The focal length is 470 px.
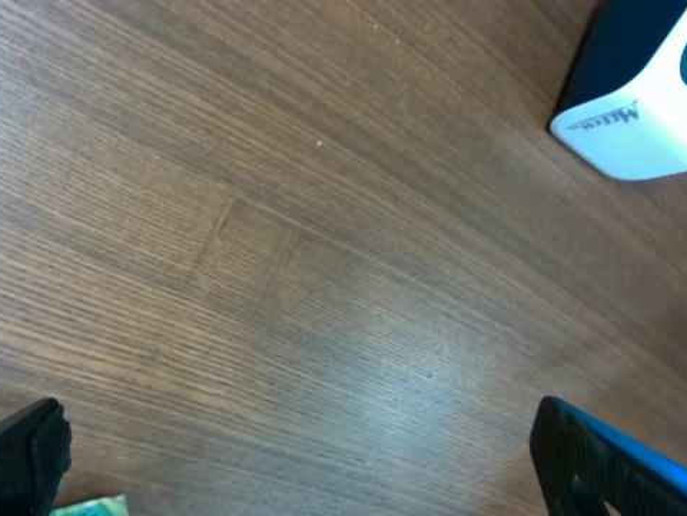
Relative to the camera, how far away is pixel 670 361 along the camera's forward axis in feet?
1.280

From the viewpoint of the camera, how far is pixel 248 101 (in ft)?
0.685

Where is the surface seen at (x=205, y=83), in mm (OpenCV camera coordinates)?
(-61, -76, 199)

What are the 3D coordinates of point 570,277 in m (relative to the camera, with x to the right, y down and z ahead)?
(0.151, 0.013, 0.324)

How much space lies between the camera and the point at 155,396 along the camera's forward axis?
200 millimetres

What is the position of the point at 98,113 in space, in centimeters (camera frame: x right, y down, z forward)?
(-10.0, -5.9, 18.0)

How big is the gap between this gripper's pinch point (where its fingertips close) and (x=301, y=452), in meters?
0.158

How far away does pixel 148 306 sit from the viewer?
0.641 ft

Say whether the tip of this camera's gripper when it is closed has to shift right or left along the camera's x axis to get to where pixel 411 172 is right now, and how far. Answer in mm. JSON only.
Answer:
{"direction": "right", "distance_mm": 46}

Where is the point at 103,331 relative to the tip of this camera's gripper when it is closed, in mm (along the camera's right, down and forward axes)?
(-92, -3, 93)

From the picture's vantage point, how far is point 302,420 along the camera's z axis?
23.7 centimetres

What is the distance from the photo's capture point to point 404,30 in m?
0.245

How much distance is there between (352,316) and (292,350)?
3.7 cm

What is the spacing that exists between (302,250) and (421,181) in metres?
0.079

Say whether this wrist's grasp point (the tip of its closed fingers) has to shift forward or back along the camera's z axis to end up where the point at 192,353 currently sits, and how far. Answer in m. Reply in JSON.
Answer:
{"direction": "forward", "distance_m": 0.112}

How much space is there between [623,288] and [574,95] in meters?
0.152

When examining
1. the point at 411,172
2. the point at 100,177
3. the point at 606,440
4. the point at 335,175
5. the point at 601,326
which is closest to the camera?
the point at 606,440

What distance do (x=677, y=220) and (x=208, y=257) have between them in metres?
0.360

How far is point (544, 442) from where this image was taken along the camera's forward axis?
95 mm

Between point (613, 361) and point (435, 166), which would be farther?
point (613, 361)

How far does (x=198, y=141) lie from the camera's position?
200 mm

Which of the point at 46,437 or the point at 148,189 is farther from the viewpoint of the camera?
the point at 148,189

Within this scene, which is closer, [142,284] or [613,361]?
[142,284]

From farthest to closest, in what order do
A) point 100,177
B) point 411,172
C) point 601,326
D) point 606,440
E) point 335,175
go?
point 601,326 > point 411,172 > point 335,175 > point 100,177 > point 606,440

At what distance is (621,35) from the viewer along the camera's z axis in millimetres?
272

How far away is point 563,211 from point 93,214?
27.8 centimetres

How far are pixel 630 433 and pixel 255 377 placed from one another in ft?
1.020
